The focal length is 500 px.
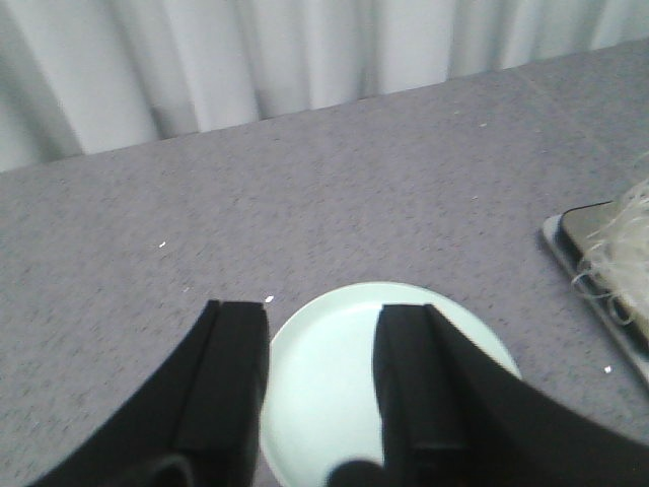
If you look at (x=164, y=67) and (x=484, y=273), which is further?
(x=164, y=67)

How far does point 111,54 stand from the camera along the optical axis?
0.520 metres

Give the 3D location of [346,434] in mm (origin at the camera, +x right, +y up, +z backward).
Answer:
(14, -147, -344)

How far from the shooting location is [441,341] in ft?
0.319

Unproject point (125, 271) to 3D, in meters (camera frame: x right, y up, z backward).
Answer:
(-0.183, -0.046, -0.456)

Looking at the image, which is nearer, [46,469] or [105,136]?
[46,469]

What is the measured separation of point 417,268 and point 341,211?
9.9 cm

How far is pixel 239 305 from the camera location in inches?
4.33

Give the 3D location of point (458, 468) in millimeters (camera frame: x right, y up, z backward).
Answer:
(21, -38, -77)

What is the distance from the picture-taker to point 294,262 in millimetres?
453

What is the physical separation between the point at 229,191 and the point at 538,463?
480mm

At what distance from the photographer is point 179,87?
0.591 metres

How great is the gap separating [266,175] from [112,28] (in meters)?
0.212

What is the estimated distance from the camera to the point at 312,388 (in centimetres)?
36.8

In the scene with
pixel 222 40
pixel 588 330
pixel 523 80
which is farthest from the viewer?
pixel 523 80

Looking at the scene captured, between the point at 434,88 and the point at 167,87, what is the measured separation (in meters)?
0.330

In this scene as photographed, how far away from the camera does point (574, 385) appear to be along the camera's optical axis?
36.3cm

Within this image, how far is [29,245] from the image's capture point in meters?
0.484

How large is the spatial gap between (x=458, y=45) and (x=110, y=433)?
65.6 centimetres

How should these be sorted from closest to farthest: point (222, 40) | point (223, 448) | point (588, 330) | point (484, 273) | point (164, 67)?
1. point (223, 448)
2. point (588, 330)
3. point (484, 273)
4. point (222, 40)
5. point (164, 67)

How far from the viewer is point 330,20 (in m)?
0.546

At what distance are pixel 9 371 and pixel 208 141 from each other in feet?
0.997

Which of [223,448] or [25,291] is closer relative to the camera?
[223,448]
